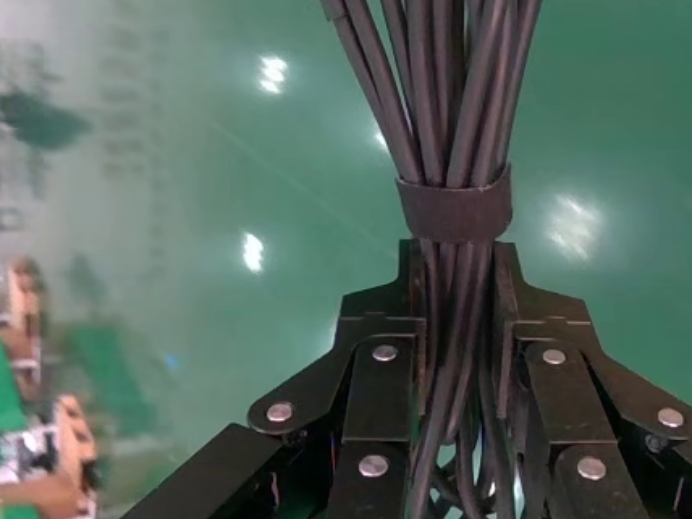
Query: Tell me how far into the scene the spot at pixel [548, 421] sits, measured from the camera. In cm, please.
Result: Approx. 10.1cm
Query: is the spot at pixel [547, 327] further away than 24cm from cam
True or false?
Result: False
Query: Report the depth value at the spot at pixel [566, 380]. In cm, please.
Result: Approx. 11.1cm
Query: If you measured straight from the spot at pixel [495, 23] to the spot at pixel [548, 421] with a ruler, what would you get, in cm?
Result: Approx. 6.6cm
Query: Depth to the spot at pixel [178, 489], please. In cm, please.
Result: Approx. 9.5cm
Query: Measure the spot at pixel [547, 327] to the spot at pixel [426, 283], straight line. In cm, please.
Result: Approx. 2.8cm
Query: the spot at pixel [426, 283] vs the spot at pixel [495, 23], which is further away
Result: The spot at pixel [426, 283]
